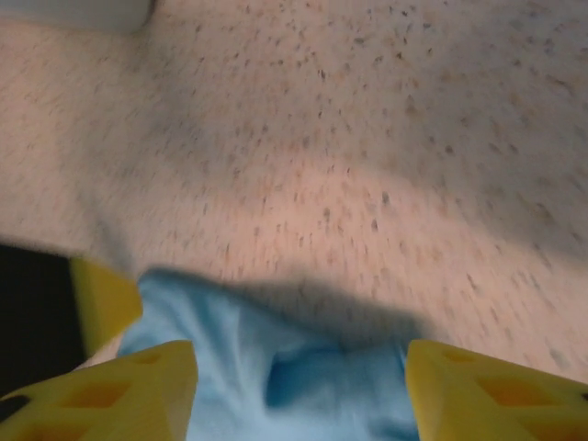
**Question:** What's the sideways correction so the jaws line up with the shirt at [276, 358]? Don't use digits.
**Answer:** one centimetre left

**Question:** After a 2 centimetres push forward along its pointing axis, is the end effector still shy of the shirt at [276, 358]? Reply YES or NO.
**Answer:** YES

